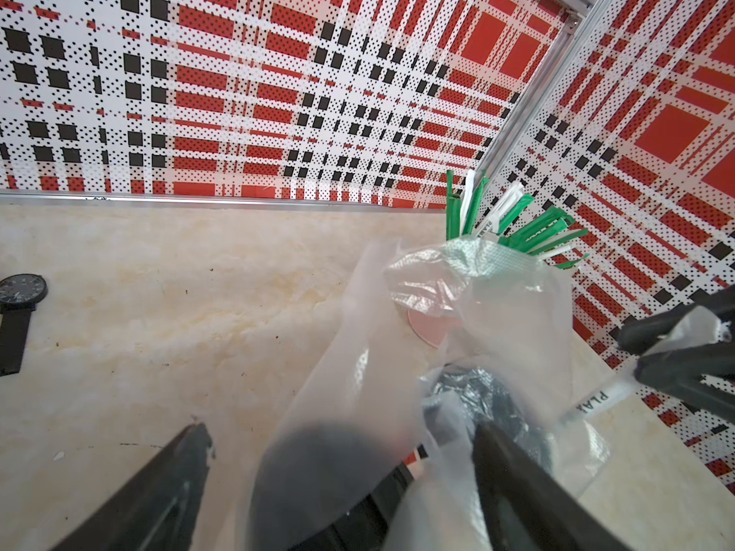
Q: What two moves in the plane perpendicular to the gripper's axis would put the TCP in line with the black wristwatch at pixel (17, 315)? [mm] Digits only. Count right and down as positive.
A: (-316, 107)
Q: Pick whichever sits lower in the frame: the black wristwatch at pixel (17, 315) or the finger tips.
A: the finger tips
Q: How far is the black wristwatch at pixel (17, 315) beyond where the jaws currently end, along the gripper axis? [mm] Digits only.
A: 201
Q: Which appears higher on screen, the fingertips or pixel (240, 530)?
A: the fingertips
